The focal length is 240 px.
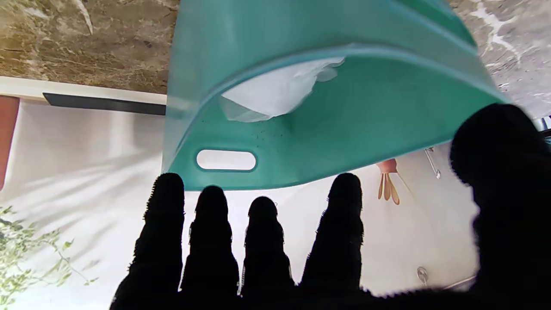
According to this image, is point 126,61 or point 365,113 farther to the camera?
point 126,61

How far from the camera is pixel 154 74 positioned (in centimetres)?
29.9

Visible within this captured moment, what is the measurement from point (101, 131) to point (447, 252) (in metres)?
0.796

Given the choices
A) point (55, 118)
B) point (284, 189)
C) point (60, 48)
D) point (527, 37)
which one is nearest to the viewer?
point (60, 48)

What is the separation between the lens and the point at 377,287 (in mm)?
474

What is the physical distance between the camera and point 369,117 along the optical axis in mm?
202

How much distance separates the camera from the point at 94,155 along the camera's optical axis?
0.347 m

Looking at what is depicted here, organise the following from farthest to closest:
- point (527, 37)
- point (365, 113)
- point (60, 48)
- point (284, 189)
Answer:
point (284, 189) > point (527, 37) > point (60, 48) > point (365, 113)

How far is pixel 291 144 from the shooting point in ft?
0.962

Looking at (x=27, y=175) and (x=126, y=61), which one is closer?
(x=126, y=61)

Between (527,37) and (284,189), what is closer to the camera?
(527,37)

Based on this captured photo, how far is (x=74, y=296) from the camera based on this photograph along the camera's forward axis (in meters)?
0.306

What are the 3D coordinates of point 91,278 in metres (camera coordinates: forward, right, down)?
(0.319, -0.241, 0.172)

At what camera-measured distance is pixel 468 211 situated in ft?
2.180

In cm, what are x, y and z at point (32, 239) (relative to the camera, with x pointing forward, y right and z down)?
(30.0, -30.5, 11.2)

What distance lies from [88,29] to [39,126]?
0.199 m

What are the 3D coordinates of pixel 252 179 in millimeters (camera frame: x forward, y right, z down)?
(299, -20, 32)

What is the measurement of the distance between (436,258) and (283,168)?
52.2 cm

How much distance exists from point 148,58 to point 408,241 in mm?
627

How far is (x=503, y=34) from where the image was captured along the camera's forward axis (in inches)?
10.80

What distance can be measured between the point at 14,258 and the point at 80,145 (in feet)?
0.525

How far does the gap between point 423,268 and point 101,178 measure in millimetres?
674

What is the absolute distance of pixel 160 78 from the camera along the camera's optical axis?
307mm
